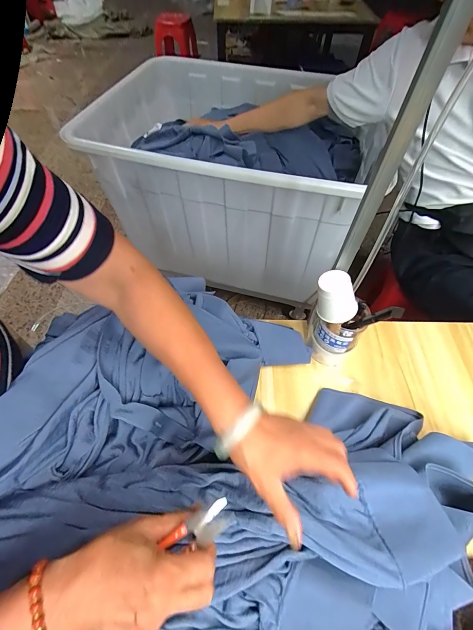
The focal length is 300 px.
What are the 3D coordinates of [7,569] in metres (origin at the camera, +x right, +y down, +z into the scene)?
(-0.213, 0.237, 0.281)

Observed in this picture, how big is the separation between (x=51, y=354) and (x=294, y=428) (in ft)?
1.09

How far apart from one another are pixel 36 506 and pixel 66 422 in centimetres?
9.1

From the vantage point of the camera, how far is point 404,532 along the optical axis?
0.35 meters

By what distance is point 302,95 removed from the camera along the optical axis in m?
0.83

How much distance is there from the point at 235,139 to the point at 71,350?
26.60 inches

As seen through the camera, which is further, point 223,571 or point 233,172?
point 233,172

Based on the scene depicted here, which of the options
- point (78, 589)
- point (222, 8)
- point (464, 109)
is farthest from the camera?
point (222, 8)

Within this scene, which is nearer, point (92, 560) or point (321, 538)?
point (92, 560)

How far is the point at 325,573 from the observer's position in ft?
1.07

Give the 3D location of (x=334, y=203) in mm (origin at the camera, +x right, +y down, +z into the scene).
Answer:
(261, -295, 799)

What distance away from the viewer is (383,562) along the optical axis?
0.32 m

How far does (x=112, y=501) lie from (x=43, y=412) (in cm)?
13.1

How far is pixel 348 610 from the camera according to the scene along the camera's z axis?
302 millimetres

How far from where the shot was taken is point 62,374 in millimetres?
392

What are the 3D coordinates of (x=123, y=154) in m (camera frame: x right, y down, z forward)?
(-0.315, -0.447, 0.841)

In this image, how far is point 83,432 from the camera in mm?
374

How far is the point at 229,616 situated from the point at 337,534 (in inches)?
5.35

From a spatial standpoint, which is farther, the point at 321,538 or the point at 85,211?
the point at 321,538

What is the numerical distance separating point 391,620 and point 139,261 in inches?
18.18

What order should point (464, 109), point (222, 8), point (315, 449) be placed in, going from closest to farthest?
point (315, 449) → point (464, 109) → point (222, 8)

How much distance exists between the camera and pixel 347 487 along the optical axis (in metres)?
0.30

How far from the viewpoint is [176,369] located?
12.93 inches
